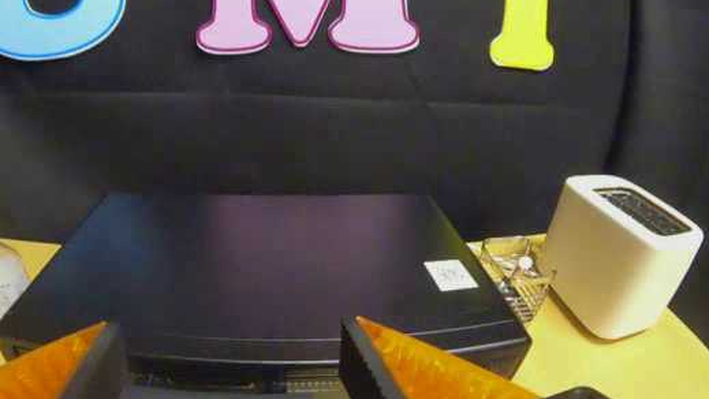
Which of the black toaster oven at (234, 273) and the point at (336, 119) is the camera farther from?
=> The point at (336, 119) is further.
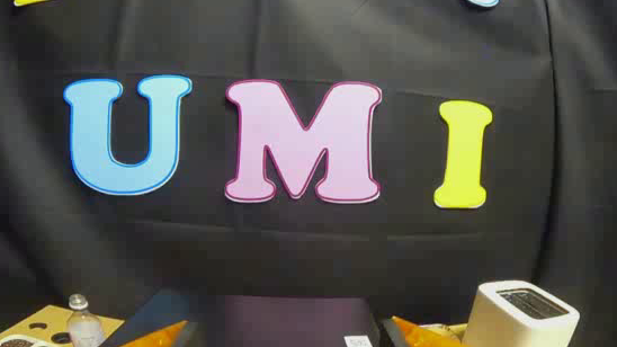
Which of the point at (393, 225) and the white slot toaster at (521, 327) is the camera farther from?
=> The point at (393, 225) is further.
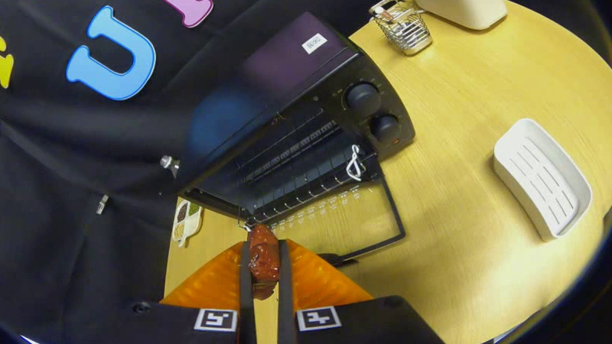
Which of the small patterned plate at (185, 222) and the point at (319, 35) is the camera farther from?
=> The small patterned plate at (185, 222) is further.
